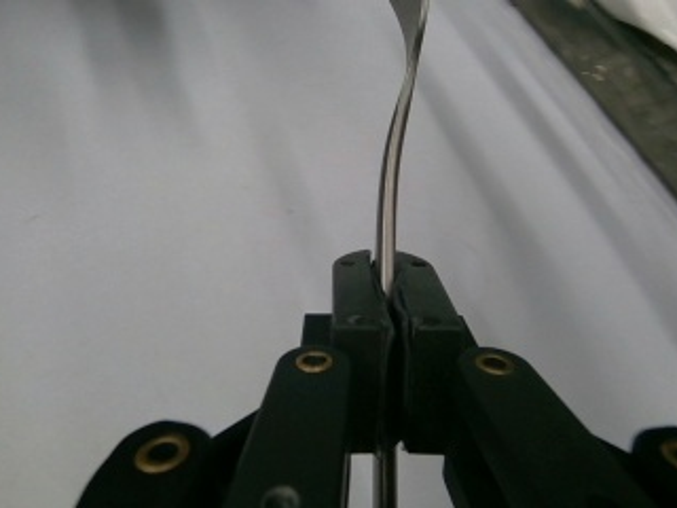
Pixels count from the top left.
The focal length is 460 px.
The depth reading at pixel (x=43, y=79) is 0.219 m.
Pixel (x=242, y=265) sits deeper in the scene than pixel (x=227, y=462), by 0.113 m.
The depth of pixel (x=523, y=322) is 0.158 m.
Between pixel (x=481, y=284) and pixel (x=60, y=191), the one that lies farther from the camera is pixel (x=60, y=191).
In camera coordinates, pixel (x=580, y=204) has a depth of 0.175 m.
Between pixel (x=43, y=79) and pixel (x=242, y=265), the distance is 0.146 m.
